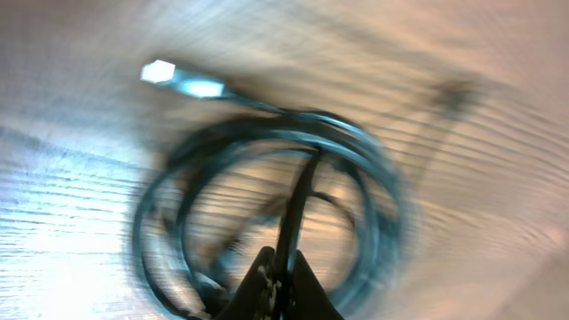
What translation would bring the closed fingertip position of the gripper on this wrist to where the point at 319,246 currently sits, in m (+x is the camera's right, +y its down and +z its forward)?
(0.026, 0.030, 0.118)

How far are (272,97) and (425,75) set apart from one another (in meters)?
0.10

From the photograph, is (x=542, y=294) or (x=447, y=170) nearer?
(x=447, y=170)

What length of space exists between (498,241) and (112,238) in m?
0.44

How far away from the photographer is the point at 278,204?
17.5cm

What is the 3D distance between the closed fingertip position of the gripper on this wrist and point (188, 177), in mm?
72

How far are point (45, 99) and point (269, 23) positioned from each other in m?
0.09

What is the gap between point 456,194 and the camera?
263 millimetres

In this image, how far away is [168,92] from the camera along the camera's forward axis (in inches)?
4.78

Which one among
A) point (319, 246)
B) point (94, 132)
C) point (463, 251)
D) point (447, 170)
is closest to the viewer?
point (94, 132)

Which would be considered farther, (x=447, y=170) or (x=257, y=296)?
(x=447, y=170)

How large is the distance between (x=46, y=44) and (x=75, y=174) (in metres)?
0.05

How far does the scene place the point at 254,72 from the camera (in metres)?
0.13

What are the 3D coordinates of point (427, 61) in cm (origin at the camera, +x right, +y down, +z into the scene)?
(8.2, -5.7, 16.6)

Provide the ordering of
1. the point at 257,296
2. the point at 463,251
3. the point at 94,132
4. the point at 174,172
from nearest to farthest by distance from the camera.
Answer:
1. the point at 257,296
2. the point at 94,132
3. the point at 174,172
4. the point at 463,251

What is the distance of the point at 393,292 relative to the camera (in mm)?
311

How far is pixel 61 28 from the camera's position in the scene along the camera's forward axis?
0.318ft

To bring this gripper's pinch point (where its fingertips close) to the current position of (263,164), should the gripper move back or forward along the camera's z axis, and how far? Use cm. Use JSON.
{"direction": "forward", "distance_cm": 6.1}

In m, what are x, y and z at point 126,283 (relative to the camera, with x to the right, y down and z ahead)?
(-0.093, 0.072, 0.168)

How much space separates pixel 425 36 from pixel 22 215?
0.21 metres

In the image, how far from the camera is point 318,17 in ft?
0.42

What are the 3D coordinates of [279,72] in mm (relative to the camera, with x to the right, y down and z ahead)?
(-3, -41, 135)

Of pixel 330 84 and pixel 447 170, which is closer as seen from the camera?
pixel 330 84

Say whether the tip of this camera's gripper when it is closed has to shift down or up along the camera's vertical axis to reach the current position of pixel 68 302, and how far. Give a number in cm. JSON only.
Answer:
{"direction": "down", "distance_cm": 4.6}

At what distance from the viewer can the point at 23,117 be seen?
0.349 feet

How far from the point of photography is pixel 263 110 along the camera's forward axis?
0.466 feet

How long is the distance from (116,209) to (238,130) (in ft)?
0.23
